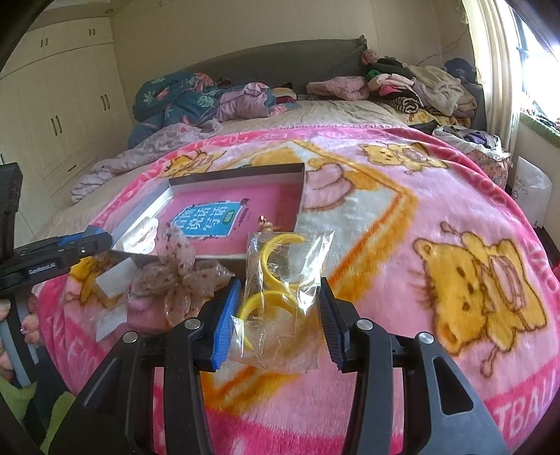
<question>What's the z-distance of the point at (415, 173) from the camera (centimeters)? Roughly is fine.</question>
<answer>36</answer>
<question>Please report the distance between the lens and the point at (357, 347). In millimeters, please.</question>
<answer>65</answer>
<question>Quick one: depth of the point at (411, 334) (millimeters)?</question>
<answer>145</answer>
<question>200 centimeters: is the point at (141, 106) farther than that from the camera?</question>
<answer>no</answer>
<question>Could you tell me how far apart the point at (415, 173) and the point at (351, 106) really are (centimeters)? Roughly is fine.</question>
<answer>100</answer>
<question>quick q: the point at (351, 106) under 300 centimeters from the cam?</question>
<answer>yes</answer>
